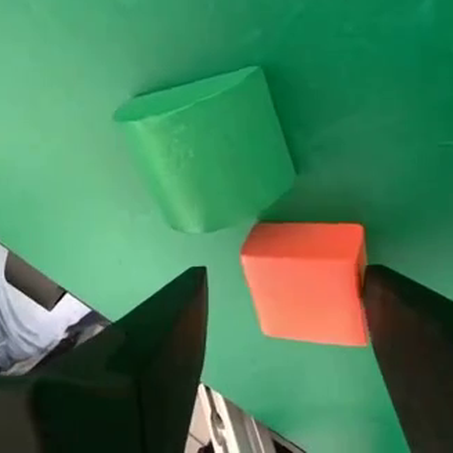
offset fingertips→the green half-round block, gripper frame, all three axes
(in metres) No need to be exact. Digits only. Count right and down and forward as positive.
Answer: [-0.02, -0.04, -0.01]
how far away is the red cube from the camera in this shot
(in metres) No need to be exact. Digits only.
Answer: 0.11
